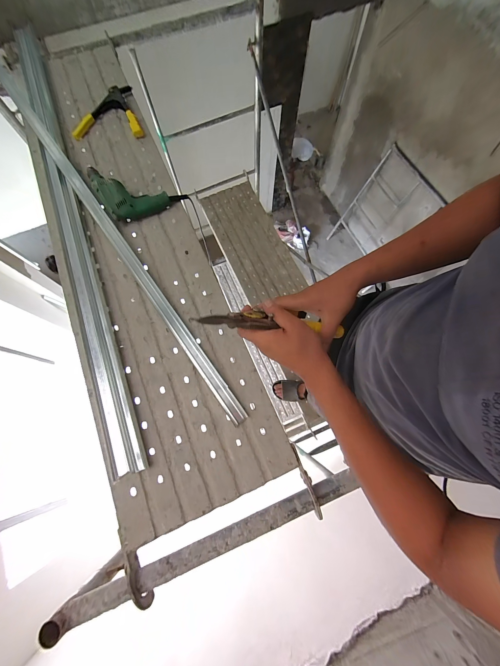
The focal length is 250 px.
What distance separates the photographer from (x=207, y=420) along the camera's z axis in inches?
23.01

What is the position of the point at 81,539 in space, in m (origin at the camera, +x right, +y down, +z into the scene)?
(-0.925, 1.135, 1.390)

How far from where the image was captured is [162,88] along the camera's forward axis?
117.9 cm

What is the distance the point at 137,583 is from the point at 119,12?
6.952 feet

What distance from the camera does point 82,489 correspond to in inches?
57.20

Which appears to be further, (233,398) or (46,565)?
(46,565)

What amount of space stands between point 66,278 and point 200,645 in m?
1.097

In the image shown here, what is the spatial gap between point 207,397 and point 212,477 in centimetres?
16.9

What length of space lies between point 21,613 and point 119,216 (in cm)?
174.0

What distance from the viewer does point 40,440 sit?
143.2 cm

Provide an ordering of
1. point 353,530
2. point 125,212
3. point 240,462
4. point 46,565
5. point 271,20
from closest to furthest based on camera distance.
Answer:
point 240,462, point 125,212, point 353,530, point 46,565, point 271,20

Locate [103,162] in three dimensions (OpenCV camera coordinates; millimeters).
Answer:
(-477, -555, 823)

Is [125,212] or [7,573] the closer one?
[125,212]

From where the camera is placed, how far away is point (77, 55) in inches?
36.28

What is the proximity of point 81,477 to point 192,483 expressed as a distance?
1.338m

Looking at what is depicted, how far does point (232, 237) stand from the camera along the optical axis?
5.384 feet

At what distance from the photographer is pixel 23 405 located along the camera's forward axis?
145.3cm

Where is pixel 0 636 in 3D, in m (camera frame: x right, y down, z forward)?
(-1.021, 1.245, 1.036)

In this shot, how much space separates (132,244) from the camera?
2.395ft

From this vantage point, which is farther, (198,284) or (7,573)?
(7,573)

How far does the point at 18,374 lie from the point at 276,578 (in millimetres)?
1687

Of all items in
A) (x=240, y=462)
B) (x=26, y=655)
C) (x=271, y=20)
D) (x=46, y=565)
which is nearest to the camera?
(x=240, y=462)

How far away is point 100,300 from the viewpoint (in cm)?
68.0
